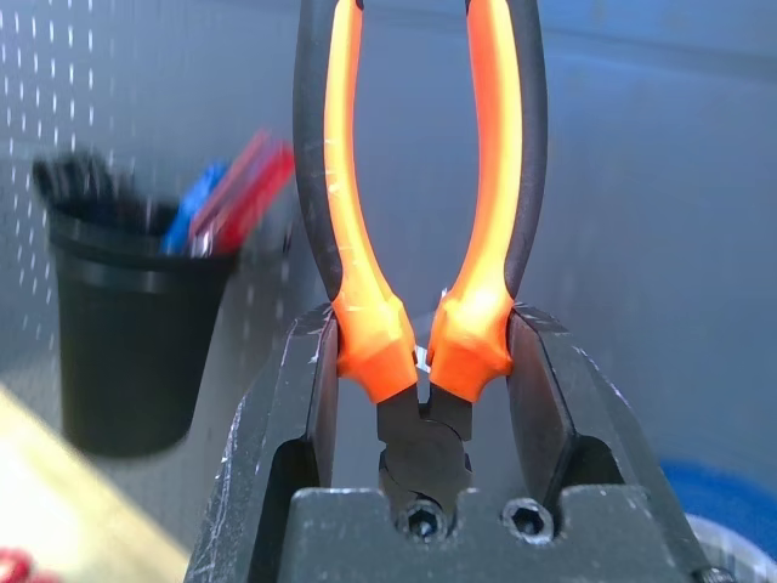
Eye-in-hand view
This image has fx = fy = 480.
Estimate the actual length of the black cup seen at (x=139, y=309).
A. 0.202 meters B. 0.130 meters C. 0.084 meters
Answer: B
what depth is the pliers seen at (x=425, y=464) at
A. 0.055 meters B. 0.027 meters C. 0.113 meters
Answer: C
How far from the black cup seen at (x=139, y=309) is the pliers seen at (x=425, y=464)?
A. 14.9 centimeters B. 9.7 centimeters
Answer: A
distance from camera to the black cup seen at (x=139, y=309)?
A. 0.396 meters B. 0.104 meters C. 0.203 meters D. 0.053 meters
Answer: C
